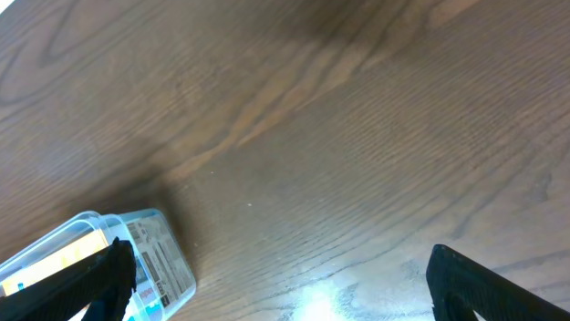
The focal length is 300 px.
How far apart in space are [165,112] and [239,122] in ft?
0.309

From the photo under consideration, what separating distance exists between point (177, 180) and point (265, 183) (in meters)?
0.108

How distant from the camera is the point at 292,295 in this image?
0.311 metres

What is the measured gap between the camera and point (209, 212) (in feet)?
1.089

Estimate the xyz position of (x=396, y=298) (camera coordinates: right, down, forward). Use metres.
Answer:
(0.107, 0.133, 0.285)

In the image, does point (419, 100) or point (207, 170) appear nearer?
point (419, 100)

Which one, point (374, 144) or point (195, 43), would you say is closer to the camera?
point (374, 144)

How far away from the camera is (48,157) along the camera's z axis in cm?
38.9

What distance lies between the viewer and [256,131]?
31.6cm

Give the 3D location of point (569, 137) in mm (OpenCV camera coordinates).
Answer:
(237, -19, 248)

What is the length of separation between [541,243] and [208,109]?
13.34 inches

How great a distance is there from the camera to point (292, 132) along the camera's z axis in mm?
306

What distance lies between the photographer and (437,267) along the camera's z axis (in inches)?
3.61

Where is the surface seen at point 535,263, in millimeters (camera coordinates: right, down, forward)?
(216, 88, 256)

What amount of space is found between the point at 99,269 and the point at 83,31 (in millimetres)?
408

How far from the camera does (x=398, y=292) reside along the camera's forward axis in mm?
284

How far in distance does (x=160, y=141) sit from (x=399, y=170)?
0.868ft

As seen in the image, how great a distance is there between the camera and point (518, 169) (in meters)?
0.257

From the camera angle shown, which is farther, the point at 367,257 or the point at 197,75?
the point at 197,75

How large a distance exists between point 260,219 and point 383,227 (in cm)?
12.5

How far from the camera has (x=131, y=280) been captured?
0.093 m
